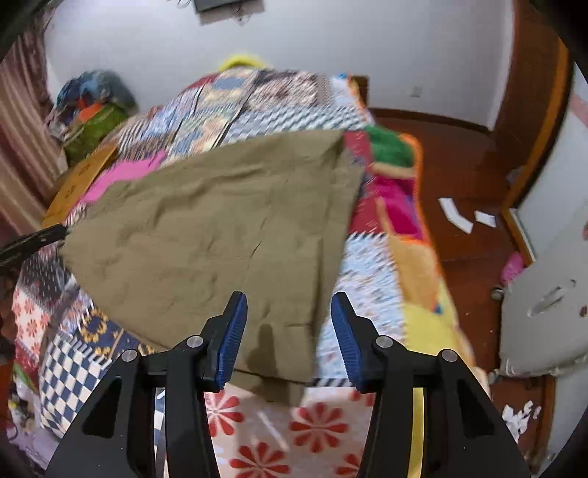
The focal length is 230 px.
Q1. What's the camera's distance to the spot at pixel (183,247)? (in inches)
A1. 8.8 inches

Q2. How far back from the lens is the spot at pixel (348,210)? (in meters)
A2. 0.255 meters

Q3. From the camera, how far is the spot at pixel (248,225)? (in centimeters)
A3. 24.3 centimeters

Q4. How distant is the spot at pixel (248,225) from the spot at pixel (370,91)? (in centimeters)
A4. 164.4 centimeters

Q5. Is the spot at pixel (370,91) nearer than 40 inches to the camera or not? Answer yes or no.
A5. No

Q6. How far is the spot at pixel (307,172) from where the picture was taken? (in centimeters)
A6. 27.8 centimeters

